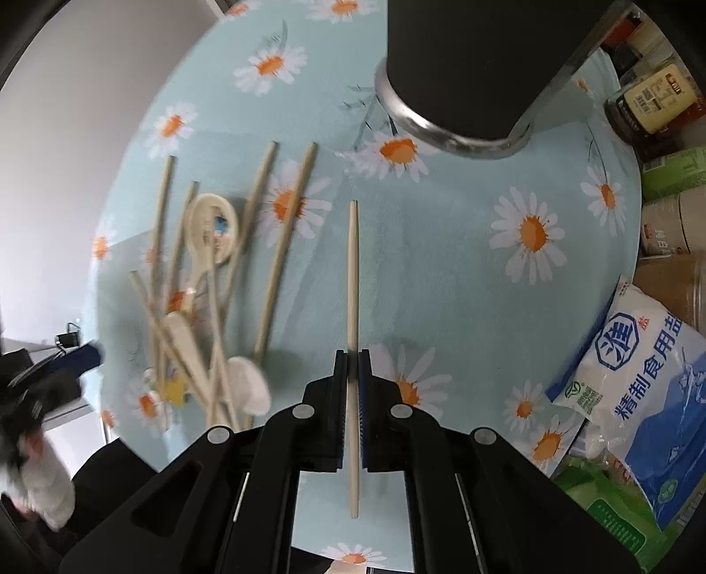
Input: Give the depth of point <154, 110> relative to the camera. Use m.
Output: I'd say 0.167 m.
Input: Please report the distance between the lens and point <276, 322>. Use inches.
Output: Somewhere near 6.2 in.
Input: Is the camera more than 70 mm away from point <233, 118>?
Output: Yes
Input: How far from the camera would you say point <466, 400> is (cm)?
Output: Roughly 14.9 cm from the viewpoint.
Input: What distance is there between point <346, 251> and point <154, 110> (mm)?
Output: Looks like 247 mm.
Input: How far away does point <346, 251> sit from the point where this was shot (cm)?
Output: I'd estimate 15.3 cm.
